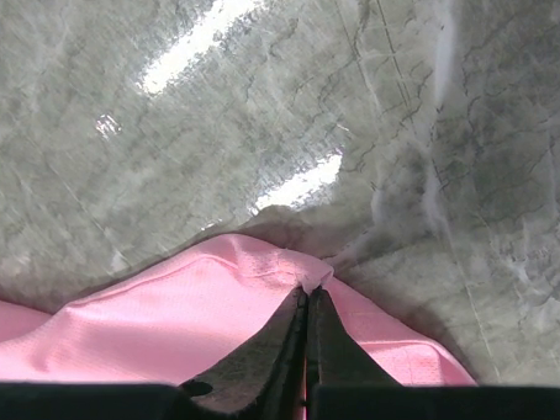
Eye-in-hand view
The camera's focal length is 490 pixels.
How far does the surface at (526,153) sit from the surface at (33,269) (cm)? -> 19.5 centimetres
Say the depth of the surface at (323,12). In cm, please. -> 11.0 centimetres
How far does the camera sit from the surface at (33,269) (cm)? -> 21.3 centimetres
